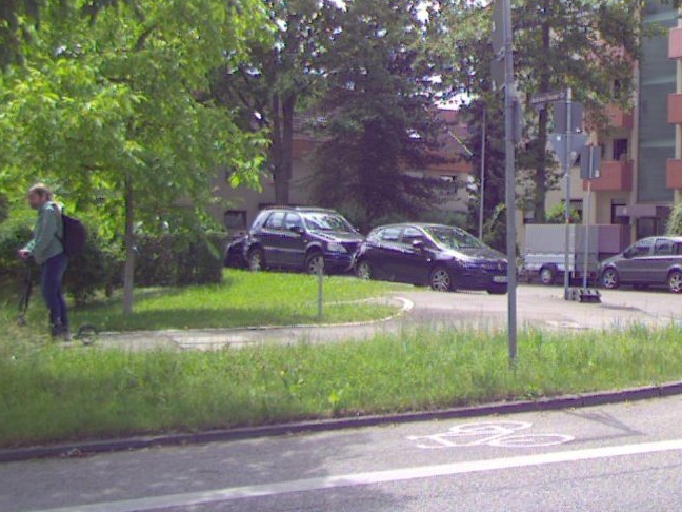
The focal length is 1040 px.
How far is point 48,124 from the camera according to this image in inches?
534

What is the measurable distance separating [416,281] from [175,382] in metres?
12.5

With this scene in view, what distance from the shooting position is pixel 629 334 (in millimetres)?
11094

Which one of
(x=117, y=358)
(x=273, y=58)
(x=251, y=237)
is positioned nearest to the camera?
(x=117, y=358)

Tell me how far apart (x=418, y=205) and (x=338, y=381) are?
3579cm

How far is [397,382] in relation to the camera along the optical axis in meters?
8.97

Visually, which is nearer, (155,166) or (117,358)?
(117,358)

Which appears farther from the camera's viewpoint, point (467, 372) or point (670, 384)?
point (670, 384)

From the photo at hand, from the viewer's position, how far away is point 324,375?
29.5 feet

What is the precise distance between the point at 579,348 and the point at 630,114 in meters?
36.9

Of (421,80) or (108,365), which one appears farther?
(421,80)

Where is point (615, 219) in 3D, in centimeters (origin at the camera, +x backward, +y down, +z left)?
(-4506, -152, -1225)

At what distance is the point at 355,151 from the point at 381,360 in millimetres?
42259

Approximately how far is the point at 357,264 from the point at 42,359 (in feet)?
48.0

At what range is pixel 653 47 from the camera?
148 ft

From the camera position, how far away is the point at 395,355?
9.66 meters

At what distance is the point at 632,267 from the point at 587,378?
64.4 ft

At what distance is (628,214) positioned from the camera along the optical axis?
45249 millimetres

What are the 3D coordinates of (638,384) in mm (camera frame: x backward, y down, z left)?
(-9557, 1168, -2812)

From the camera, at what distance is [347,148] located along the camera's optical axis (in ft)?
175

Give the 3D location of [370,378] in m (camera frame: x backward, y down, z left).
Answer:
(-9.00, 1.01, -0.28)

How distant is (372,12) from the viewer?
43228 mm

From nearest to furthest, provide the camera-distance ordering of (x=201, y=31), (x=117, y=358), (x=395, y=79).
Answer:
1. (x=117, y=358)
2. (x=201, y=31)
3. (x=395, y=79)
